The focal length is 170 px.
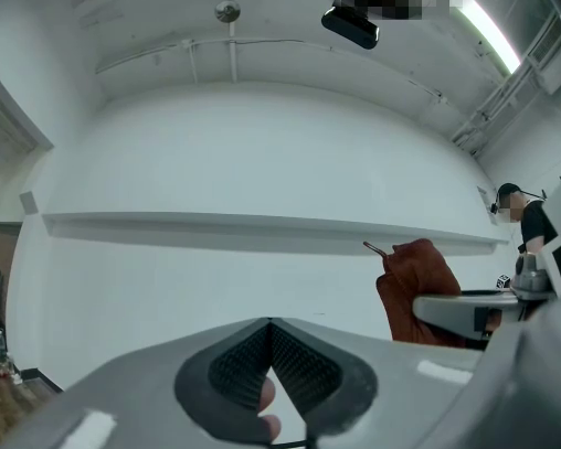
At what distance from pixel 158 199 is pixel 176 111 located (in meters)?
0.87

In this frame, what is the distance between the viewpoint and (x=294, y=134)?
1091mm

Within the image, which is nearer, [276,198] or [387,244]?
[276,198]

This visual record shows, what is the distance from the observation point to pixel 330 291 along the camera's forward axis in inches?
33.65

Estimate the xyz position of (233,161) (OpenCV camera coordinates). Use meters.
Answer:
(-0.269, -0.370, 0.917)

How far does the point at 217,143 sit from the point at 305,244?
82.9cm

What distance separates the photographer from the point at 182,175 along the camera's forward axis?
831 millimetres

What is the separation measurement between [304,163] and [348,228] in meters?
0.47

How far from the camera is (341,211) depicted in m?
0.89

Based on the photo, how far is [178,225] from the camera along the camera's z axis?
34.03 inches

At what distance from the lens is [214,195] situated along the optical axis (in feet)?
2.66

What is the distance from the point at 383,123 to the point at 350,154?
841mm

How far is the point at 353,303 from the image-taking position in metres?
0.84

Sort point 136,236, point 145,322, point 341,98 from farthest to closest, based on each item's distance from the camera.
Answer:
point 341,98
point 136,236
point 145,322

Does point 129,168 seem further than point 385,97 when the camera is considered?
No

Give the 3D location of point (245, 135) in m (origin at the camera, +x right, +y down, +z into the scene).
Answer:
(-0.223, -0.598, 1.023)

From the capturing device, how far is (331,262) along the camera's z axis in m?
0.92

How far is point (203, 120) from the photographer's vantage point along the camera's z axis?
104.3cm

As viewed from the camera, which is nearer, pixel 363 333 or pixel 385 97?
pixel 363 333

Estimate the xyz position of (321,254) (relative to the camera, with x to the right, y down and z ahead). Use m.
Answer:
(0.237, 0.169, 0.930)

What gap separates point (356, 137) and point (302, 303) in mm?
1272

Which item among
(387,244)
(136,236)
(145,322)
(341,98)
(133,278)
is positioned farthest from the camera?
(341,98)

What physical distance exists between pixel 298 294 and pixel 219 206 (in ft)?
1.99
